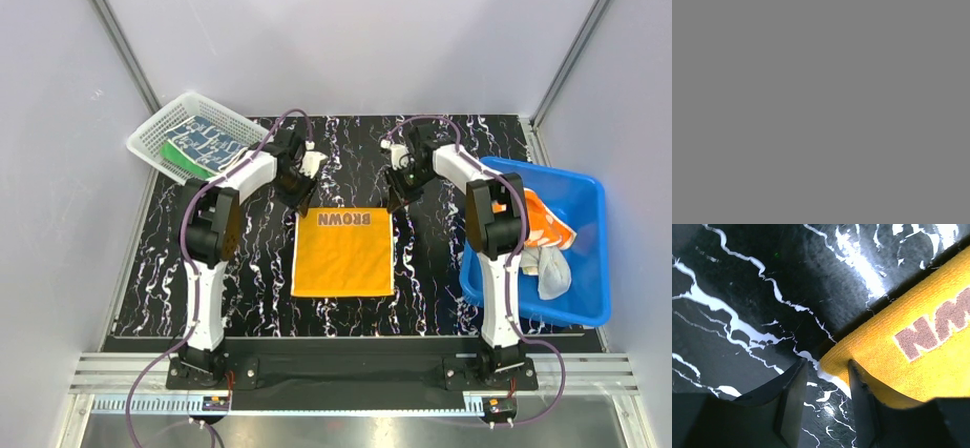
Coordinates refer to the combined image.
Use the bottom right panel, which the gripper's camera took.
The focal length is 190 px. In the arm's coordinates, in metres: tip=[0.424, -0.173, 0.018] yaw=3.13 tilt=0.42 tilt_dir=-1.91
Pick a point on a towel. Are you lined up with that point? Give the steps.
Towel: at (947, 362)
Where the gripper would land: (827, 364)
Offset right in the image: about 0.101 m
Offset up in the image: about -0.004 m
Image right, in the arm's axes = (cos(yaw), sin(yaw)) = (cos(3.13), sin(3.13)) = (-1.000, 0.012)
Image up, in the arm's axes = (-sin(yaw), cos(yaw)) = (-0.012, -1.000)
Move = offset right * image right + offset up * image up = 0.101 * (-1.000, 0.012) + (-0.004) * (-0.012, -1.000) = (-0.101, 0.005) m
Goal = tip + move = (0.424, -0.173) + (-0.101, 0.005) = (0.323, -0.168) m
Distance to move = sqrt((-0.101)^2 + 0.005^2) = 0.101 m
Lined up (within 0.02 m)? 0.101 >= 0.02, so no
